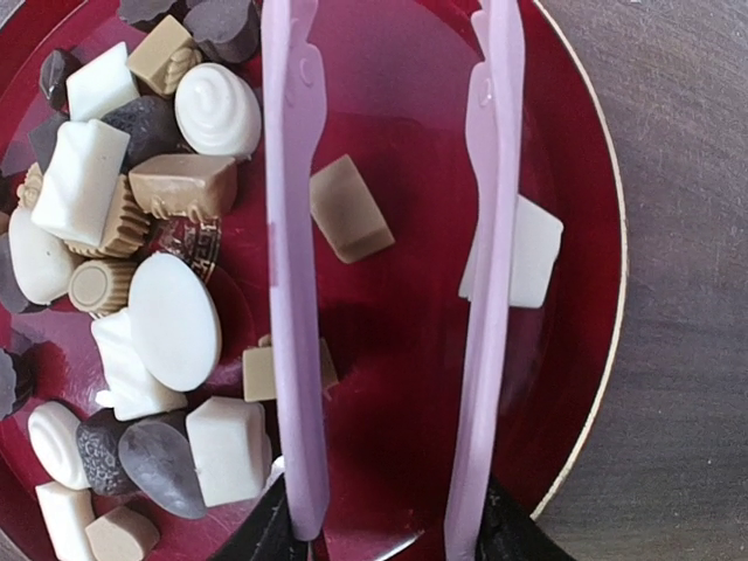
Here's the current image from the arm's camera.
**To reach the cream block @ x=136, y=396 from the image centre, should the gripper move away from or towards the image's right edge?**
away from

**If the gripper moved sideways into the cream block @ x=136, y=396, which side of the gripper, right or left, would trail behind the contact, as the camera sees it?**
right

